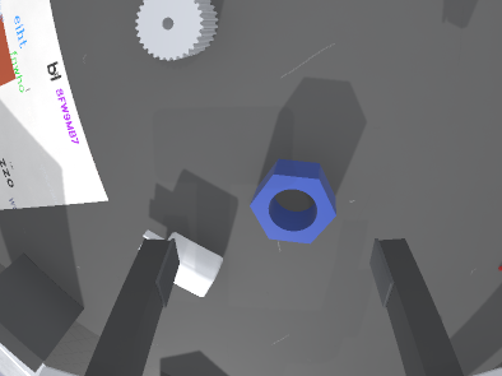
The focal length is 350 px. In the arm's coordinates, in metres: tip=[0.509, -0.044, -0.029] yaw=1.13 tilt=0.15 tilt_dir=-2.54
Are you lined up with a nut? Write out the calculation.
Nut: at (289, 219)
Where the gripper would land: (287, 195)
Error right in the picture ≈ 0.002 m
Error up in the picture ≈ -0.010 m
Picture right, in the arm's axes = (cos(yaw), sin(yaw)) = (cos(1.13), sin(1.13)) = (0.427, 0.904)
Picture up, in the arm's axes = (-sin(yaw), cos(yaw)) = (-0.904, 0.427)
Move = error right * picture right + error up * picture up = 0.002 * (0.427, 0.904) + (-0.010) * (-0.904, 0.427) = (0.010, -0.002) m
New position = tip + move = (0.509, -0.044) + (0.010, -0.002) = (0.519, -0.046) m
Length of the move = sqrt(0.010^2 + (-0.002)^2) = 0.010 m
Lined up (within 0.02 m)? 0.010 < 0.02, so yes
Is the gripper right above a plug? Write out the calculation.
Plug: at (193, 264)
Where the gripper would land: (287, 195)
Error right in the picture ≈ -0.054 m
Error up in the picture ≈ -0.041 m
Picture right, in the arm's axes = (cos(yaw), sin(yaw)) = (cos(1.13), sin(1.13)) = (0.427, 0.904)
Picture up, in the arm's axes = (-sin(yaw), cos(yaw)) = (-0.904, 0.427)
Move = error right * picture right + error up * picture up = -0.054 * (0.427, 0.904) + (-0.041) * (-0.904, 0.427) = (0.014, -0.066) m
New position = tip + move = (0.509, -0.044) + (0.014, -0.066) = (0.523, -0.110) m
Length of the move = sqrt(0.014^2 + (-0.066)^2) = 0.067 m
Lined up (within 0.02 m)? 0.067 >= 0.02, so no
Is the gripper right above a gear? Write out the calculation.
Gear: at (184, 23)
Where the gripper would land: (287, 195)
Error right in the picture ≈ -0.045 m
Error up in the picture ≈ 0.094 m
Picture right, in the arm's axes = (cos(yaw), sin(yaw)) = (cos(1.13), sin(1.13)) = (0.427, 0.904)
Picture up, in the arm's axes = (-sin(yaw), cos(yaw)) = (-0.904, 0.427)
Move = error right * picture right + error up * picture up = -0.045 * (0.427, 0.904) + 0.094 * (-0.904, 0.427) = (-0.104, -0.001) m
New position = tip + move = (0.509, -0.044) + (-0.104, -0.001) = (0.405, -0.045) m
Length of the move = sqrt((-0.104)^2 + (-0.001)^2) = 0.104 m
Lined up (within 0.02 m)? 0.104 >= 0.02, so no
